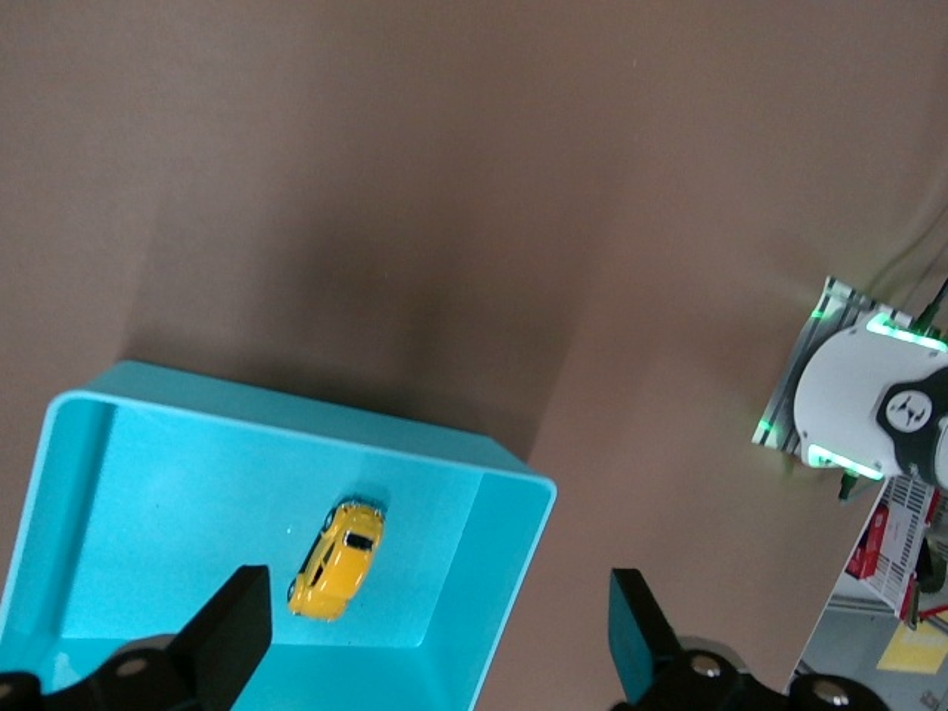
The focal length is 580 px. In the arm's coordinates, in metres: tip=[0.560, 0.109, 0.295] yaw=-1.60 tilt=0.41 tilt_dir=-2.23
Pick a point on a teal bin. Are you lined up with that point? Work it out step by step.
Teal bin: pixel (175, 477)
Going straight down, the gripper lands at: (332, 325)
Error right in the image: about -0.126 m
Error up in the image: about -0.103 m
Image right, in the arm's axes = (cos(yaw), sin(yaw)) = (cos(-1.60), sin(-1.60)) = (-0.029, -1.000)
Image up, in the arm's axes = (-sin(yaw), cos(yaw)) = (1.000, -0.029)
Move = error right * image right + error up * image up = -0.126 * (-0.029, -1.000) + (-0.103) * (1.000, -0.029) = (-0.099, 0.129) m
New position = tip + move = (0.560, 0.109) + (-0.099, 0.129) = (0.461, 0.238) m
Distance to move = sqrt((-0.099)^2 + 0.129^2) = 0.163 m
Lined up (within 0.02 m)? 0.163 >= 0.02, so no
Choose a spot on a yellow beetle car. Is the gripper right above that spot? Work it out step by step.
Yellow beetle car: pixel (334, 571)
Going straight down, the gripper lands at: (332, 325)
Error right in the image: about -0.022 m
Error up in the image: about -0.187 m
Image right, in the arm's axes = (cos(yaw), sin(yaw)) = (cos(-1.60), sin(-1.60)) = (-0.029, -1.000)
Image up, in the arm's axes = (-sin(yaw), cos(yaw)) = (1.000, -0.029)
Move = error right * image right + error up * image up = -0.022 * (-0.029, -1.000) + (-0.187) * (1.000, -0.029) = (-0.186, 0.027) m
New position = tip + move = (0.560, 0.109) + (-0.186, 0.027) = (0.374, 0.136) m
Distance to move = sqrt((-0.186)^2 + 0.027^2) = 0.188 m
Lined up (within 0.02 m)? 0.188 >= 0.02, so no
